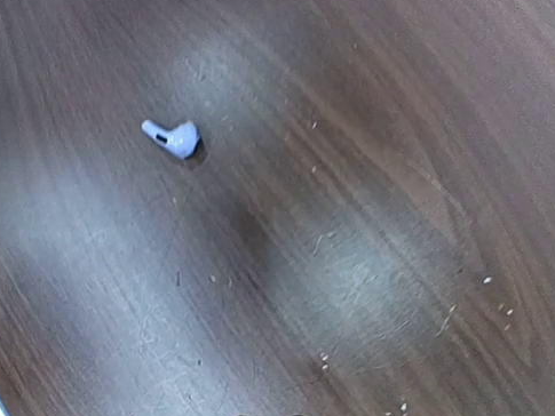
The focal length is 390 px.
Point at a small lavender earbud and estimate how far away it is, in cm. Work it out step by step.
Position in the image: (182, 138)
Opposite edges: (153, 139), (199, 140)
Apparent span = sqrt((199 - 153)^2 + (140 - 139)^2) = 46 px
True span ≈ 2.3 cm
Depth = focal length * true span / apparent span = 390 * 2.3 / 46 = 19.5 cm
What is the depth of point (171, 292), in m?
0.184
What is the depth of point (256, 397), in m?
0.175
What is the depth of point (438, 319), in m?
0.171
